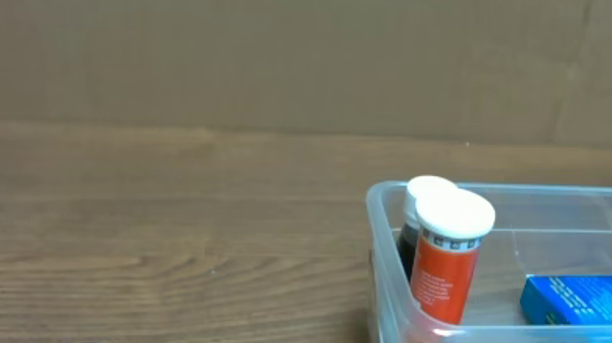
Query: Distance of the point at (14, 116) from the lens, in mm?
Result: Its depth is about 602 mm.
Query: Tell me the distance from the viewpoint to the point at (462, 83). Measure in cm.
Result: The depth is 61.1 cm.
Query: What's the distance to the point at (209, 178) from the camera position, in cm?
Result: Estimated at 50.9 cm.
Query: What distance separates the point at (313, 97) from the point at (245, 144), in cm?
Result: Close to 9.8 cm.
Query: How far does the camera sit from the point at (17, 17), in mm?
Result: The depth is 556 mm.
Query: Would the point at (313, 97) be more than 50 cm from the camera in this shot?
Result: yes
